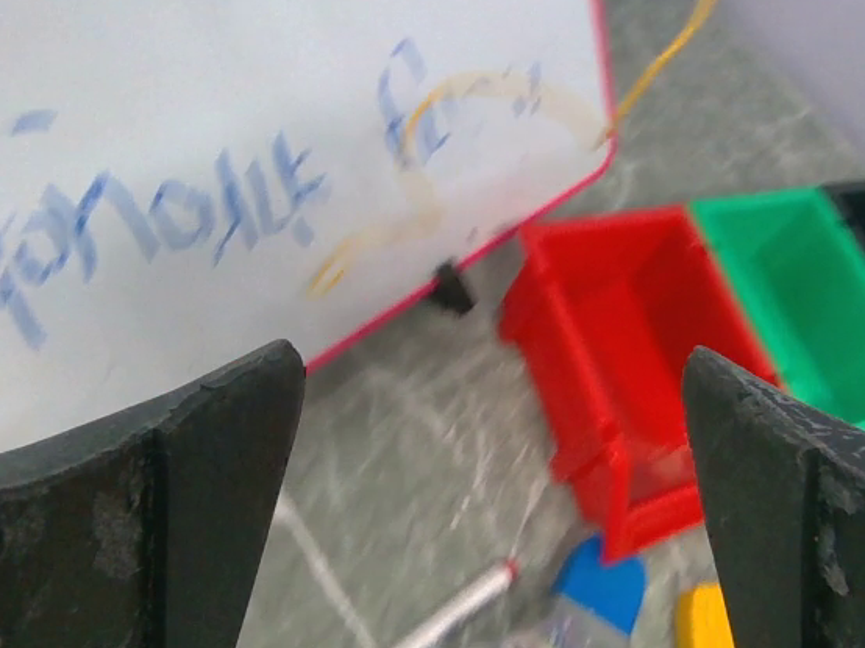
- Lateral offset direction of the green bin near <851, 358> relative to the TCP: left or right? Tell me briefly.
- Right.
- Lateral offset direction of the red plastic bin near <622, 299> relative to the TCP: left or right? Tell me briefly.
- Right.
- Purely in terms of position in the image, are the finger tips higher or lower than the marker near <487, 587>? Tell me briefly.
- The finger tips are higher in the image.
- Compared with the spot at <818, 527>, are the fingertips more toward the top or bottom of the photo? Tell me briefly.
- The fingertips are nearer the top of the photo than the spot at <818, 527>.
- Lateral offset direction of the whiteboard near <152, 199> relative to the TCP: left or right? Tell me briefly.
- Left.
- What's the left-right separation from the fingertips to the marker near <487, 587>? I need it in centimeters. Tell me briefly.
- About 0.9 cm to the left, I think.
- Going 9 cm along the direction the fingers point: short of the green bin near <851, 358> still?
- Yes.
